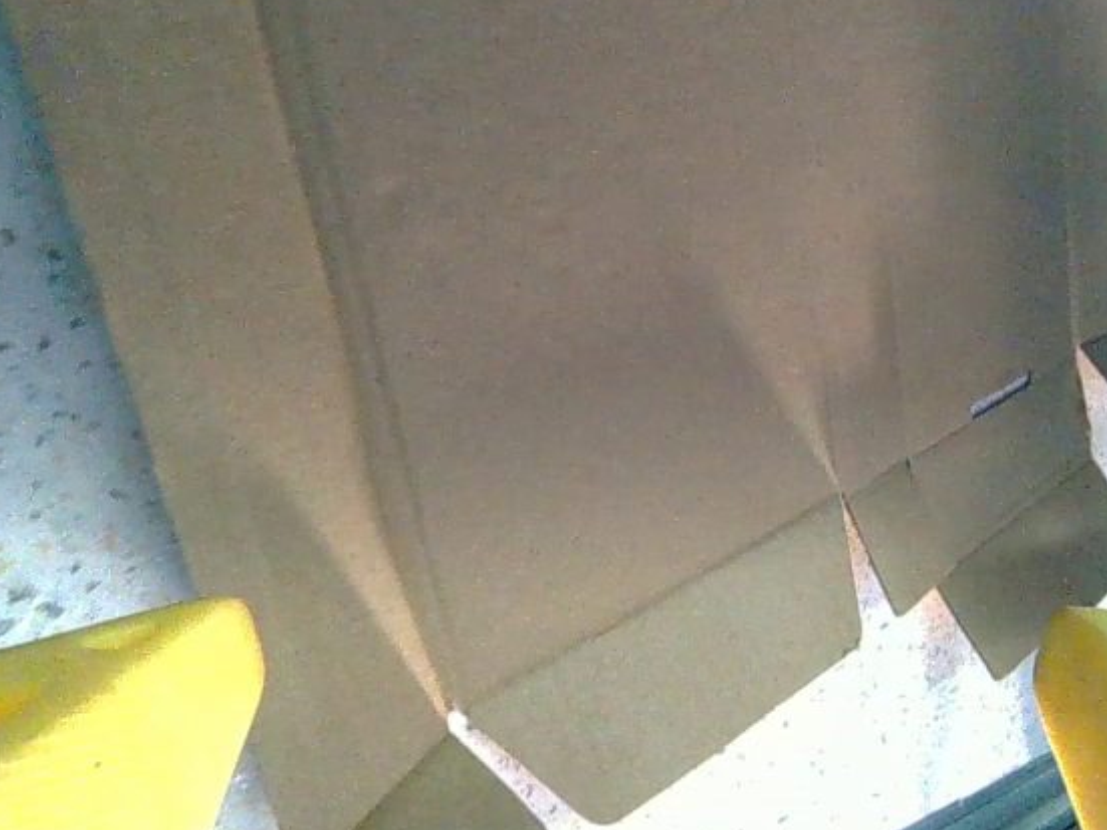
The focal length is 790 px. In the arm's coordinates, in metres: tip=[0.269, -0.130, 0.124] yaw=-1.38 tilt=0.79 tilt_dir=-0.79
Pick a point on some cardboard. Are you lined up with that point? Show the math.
Cardboard: pixel (567, 234)
Spot straight below the gripper: (331, 481)
Error right in the image: about 0.065 m
Error up in the image: about 0.061 m
Image right, in the arm's axes = (cos(yaw), sin(yaw)) = (cos(-1.38), sin(-1.38)) = (0.190, -0.982)
Image up, in the arm's axes = (-sin(yaw), cos(yaw)) = (0.982, 0.190)
Move = error right * image right + error up * image up = 0.065 * (0.190, -0.982) + 0.061 * (0.982, 0.190) = (0.072, -0.052) m
Target = tip + move = (0.269, -0.130) + (0.072, -0.052) = (0.341, -0.182) m
Distance to move = sqrt(0.072^2 + (-0.052)^2) = 0.089 m
Lined up (within 0.02 m)? 0.089 >= 0.02, so no
